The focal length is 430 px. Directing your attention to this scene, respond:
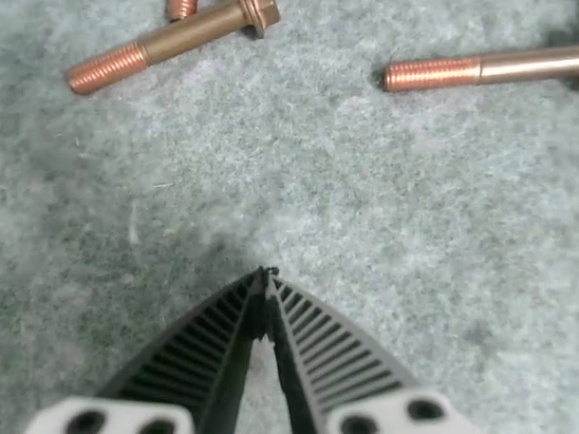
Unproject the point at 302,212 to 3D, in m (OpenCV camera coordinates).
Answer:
(0.004, -0.002, 0.139)

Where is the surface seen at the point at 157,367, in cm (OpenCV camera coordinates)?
(-2.7, 3.0, 8.8)

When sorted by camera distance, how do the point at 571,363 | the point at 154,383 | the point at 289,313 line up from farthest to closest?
the point at 571,363 → the point at 289,313 → the point at 154,383

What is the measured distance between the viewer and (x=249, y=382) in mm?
136

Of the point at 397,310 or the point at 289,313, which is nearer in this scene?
the point at 289,313

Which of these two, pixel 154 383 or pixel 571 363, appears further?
pixel 571 363

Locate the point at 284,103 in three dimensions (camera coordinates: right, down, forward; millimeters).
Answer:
(-2, -38, 143)

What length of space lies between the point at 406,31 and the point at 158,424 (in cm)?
13.3

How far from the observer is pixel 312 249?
5.44 inches

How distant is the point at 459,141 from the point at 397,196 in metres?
0.027

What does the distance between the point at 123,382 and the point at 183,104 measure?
0.092 meters

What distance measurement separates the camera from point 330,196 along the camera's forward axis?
0.139 m

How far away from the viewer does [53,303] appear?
0.459 feet

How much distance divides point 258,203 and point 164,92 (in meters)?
0.050

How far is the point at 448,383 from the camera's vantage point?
0.131m

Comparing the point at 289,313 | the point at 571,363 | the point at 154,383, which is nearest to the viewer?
the point at 154,383

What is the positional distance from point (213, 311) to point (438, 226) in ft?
0.247

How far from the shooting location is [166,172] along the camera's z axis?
143mm

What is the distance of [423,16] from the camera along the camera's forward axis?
14.2 cm

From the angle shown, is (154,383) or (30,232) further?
(30,232)

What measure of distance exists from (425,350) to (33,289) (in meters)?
0.127

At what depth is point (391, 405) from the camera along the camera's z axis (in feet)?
0.243

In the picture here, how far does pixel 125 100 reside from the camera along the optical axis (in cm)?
14.6
